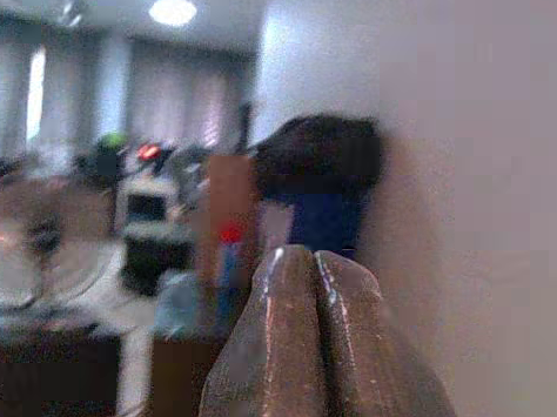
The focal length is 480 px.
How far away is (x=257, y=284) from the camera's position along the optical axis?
0.262 ft

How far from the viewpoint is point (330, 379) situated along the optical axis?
61 millimetres

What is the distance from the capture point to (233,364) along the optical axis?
0.063 metres

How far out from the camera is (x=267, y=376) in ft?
0.191

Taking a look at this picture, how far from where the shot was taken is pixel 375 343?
0.064 metres

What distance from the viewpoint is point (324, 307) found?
2.88 inches

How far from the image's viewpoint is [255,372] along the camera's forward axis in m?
0.060
